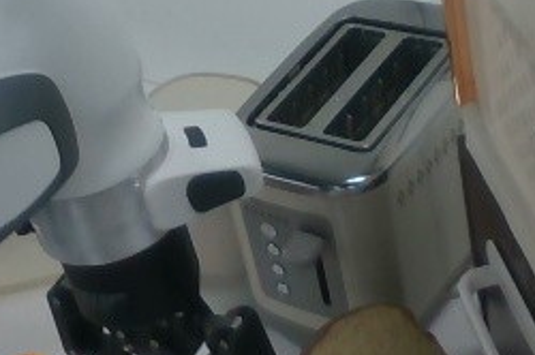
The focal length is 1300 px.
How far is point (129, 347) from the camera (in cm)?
78.3
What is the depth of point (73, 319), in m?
0.805
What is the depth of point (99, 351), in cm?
79.4
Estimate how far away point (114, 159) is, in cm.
66.5
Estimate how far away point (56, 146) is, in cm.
62.1
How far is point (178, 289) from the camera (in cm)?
72.6
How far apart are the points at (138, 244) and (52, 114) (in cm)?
10.7
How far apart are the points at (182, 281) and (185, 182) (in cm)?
7.0
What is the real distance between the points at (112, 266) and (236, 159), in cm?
9.1
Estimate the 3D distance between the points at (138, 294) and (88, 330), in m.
0.129
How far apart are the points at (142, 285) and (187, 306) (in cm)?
3.7
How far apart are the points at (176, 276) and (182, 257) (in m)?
0.011
